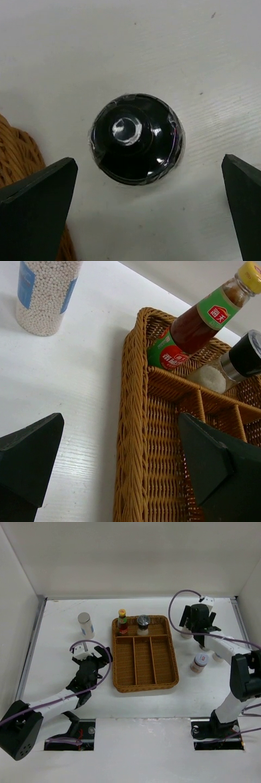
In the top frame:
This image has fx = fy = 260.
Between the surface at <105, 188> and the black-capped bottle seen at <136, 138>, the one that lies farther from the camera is the surface at <105, 188>.
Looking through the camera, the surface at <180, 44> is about 28.0 cm away.
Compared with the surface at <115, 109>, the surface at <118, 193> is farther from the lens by 12.2 cm.
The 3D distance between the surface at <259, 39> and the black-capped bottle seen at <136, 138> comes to 21.4 cm.
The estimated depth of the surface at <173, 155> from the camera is 15.7 cm.
